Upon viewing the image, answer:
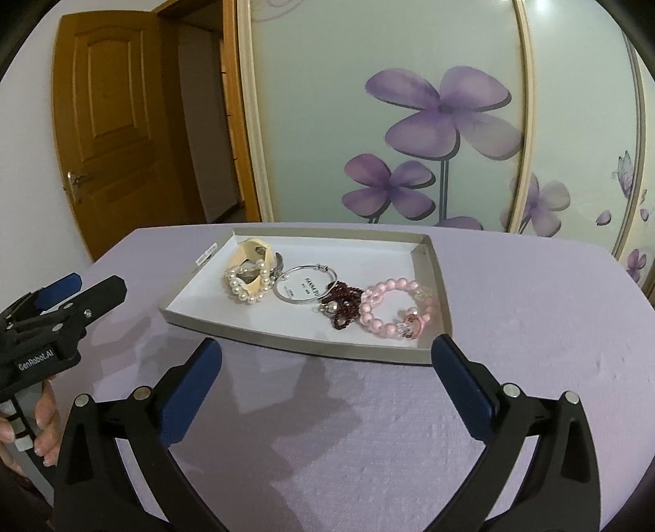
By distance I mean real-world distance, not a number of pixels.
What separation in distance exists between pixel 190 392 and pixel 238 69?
2.578 feet

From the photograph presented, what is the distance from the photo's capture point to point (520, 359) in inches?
6.84

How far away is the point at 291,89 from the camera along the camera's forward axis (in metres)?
0.57

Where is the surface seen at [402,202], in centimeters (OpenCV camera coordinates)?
(22.6, -18.8, 71.1)

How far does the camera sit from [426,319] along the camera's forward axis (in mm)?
217

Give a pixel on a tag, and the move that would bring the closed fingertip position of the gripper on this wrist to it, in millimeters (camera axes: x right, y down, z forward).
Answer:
[305,285], offset (-25, -14, 162)

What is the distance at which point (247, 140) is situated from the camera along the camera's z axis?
661mm

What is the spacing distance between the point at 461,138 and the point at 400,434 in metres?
0.71

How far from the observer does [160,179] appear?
1.31 meters

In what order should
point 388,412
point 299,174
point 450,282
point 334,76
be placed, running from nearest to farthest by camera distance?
point 388,412, point 450,282, point 334,76, point 299,174

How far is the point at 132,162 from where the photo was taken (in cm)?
104.4

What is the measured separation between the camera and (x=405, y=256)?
0.33m

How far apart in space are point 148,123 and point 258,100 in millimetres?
1112

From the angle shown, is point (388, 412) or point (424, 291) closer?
point (388, 412)

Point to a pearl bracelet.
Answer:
(248, 282)

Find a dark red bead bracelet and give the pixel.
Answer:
(344, 305)

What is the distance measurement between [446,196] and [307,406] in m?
0.70

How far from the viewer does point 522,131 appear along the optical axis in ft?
1.61

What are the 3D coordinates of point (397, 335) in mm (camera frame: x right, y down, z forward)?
(63, 62, 213)

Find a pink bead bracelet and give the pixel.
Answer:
[395, 311]

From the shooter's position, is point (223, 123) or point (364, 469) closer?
point (364, 469)

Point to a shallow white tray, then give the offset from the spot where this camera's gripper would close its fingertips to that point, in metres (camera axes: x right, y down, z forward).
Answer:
(197, 311), offset (-0.151, 0.017, 0.133)
